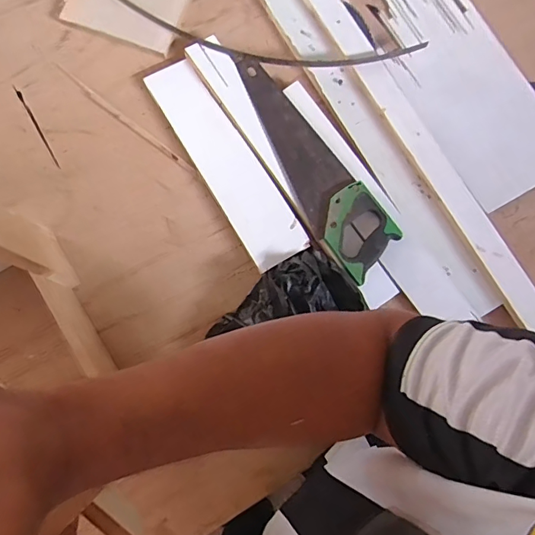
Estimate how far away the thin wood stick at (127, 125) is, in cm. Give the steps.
Endpoints: (59, 70), (198, 176)
Real span ~ 31.6 cm
Span in the image = sqrt((198 - 59)**2 + (176 - 70)**2) = 175 px
Focal length ~ 450 px
Depth = focal length * real span / span in the image = 450 * 31.6 / 175 = 81.3 cm
